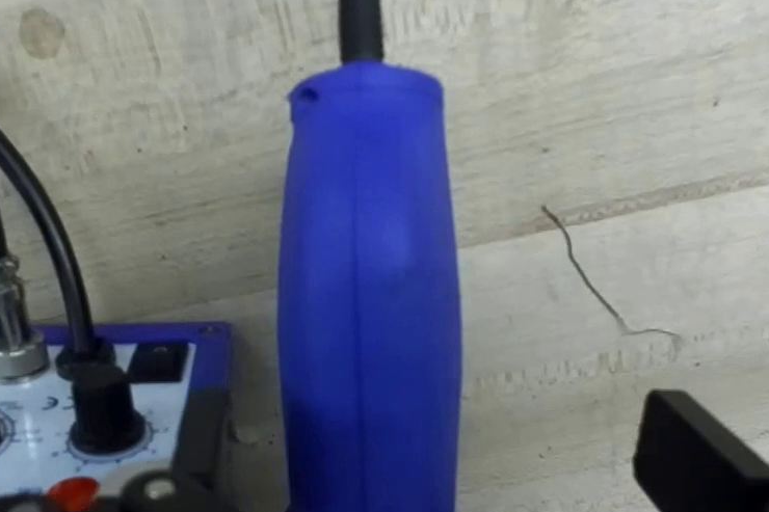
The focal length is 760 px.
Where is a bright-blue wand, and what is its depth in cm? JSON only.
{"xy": [367, 295], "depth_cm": 13.7}
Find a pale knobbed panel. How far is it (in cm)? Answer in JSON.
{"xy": [29, 421], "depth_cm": 19.0}
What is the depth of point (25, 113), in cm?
21.2
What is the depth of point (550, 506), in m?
0.276
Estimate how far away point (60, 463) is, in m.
0.174
